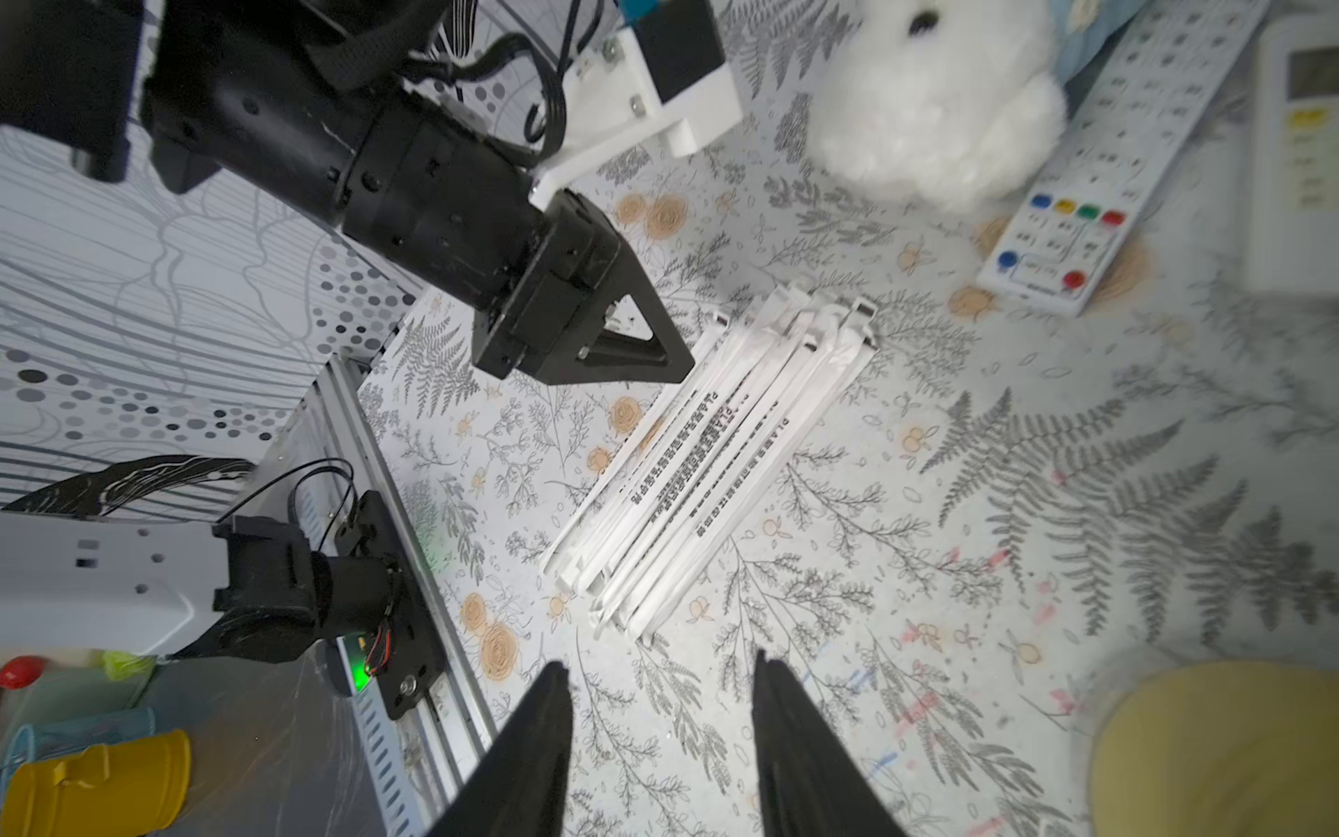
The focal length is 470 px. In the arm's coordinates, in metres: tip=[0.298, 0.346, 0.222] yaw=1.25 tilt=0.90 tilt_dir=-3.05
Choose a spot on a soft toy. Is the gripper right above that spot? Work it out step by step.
Soft toy: pixel (936, 120)
Where the gripper would land: (823, 629)
Gap right in the picture ≈ 0.088 m
Gap up in the picture ≈ 0.218 m
Picture right, in the arm's axes = (cos(yaw), sin(yaw)) = (cos(1.25), sin(1.25)) = (0.315, 0.949)
Picture up, in the arm's axes = (-sin(yaw), cos(yaw)) = (-0.949, 0.315)
Move = gap right · picture right + gap up · picture up = 0.088 · (0.315, 0.949) + 0.218 · (-0.949, 0.315) = (-0.179, 0.152) m
New position = tip + move = (0.298, 0.346) + (-0.179, 0.152) = (0.119, 0.498) m
Length of the move = √((-0.179)² + 0.152²) = 0.235 m
Lined up (within 0.02 m)? 0.235 ≥ 0.02, so no
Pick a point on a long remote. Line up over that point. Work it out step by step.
Long remote: pixel (1178, 50)
Where the gripper would land: (823, 629)
Gap right in the picture ≈ 0.200 m
Gap up in the picture ≈ 0.255 m
Picture right, in the arm's axes = (cos(yaw), sin(yaw)) = (cos(1.25), sin(1.25)) = (0.315, 0.949)
Picture up, in the arm's axes = (-sin(yaw), cos(yaw)) = (-0.949, 0.315)
Move = gap right · picture right + gap up · picture up = 0.200 · (0.315, 0.949) + 0.255 · (-0.949, 0.315) = (-0.179, 0.270) m
New position = tip + move = (0.298, 0.346) + (-0.179, 0.270) = (0.119, 0.616) m
Length of the move = √((-0.179)² + 0.270²) = 0.324 m
Lined up before the move (within 0.02 m)? 0.324 ≥ 0.02, so no
